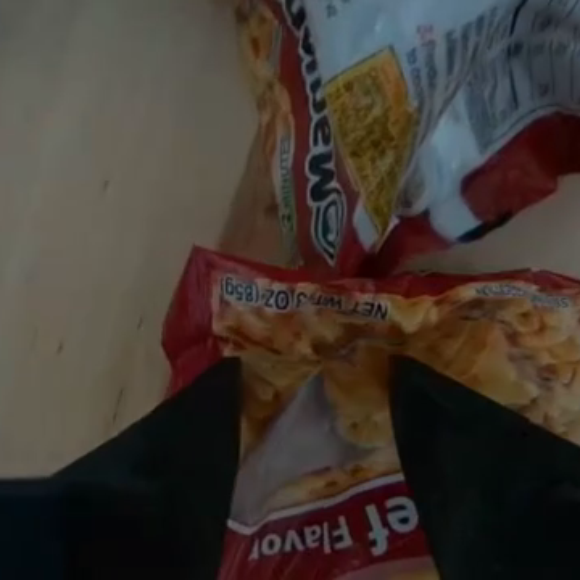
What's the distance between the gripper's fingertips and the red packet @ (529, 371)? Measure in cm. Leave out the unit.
4.0
